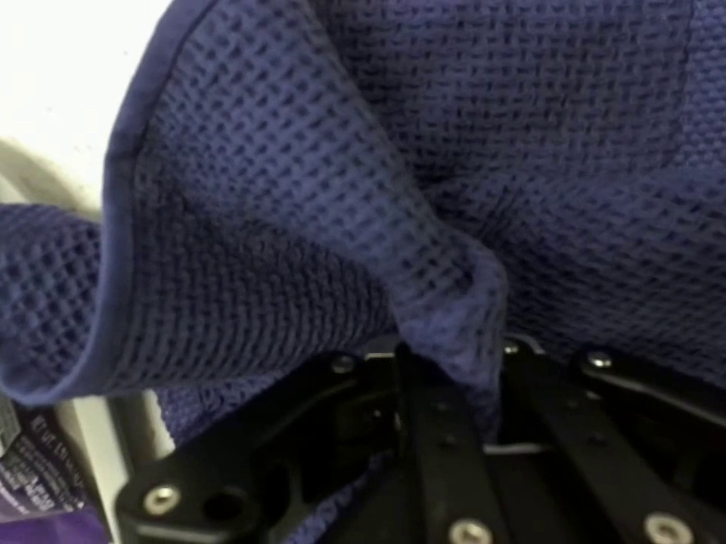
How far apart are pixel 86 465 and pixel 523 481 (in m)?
0.159

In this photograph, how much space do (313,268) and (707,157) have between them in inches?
4.48

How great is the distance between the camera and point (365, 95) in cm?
15.1

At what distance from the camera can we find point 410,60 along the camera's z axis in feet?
0.487

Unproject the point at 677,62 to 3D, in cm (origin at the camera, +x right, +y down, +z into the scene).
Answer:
(8.4, -5.6, 15.2)

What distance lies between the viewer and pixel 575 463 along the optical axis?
0.085 metres

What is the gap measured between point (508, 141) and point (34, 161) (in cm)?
14.1

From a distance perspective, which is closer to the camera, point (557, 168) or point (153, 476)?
point (153, 476)

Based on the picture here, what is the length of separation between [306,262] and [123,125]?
51mm

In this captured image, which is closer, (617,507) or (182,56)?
(617,507)

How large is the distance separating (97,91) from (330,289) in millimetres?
92

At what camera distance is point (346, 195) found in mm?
114

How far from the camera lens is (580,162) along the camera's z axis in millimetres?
158

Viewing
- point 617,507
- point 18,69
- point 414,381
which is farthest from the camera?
point 18,69

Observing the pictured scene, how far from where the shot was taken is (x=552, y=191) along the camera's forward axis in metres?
0.154

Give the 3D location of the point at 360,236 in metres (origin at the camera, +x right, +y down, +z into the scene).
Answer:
(-0.001, -0.008, 0.117)

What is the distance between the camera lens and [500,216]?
0.156 m

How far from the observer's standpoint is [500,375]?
11.9cm

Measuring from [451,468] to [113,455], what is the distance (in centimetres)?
13.6

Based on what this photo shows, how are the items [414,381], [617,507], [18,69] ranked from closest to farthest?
[617,507] → [414,381] → [18,69]

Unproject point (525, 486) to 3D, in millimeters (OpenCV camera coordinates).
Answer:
(26, 34, 90)

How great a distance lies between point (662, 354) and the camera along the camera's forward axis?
0.161 metres
